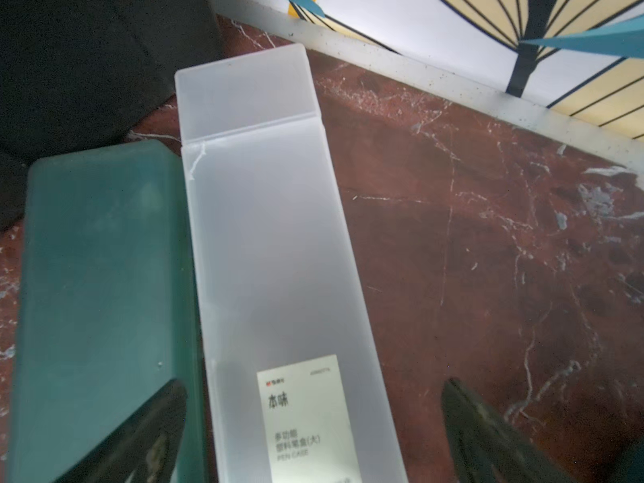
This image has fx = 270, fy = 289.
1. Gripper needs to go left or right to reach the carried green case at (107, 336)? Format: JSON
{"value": "left"}
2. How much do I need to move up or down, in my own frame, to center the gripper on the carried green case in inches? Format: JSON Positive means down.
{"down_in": -0.1}
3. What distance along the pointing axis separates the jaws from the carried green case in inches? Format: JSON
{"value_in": 0.9}
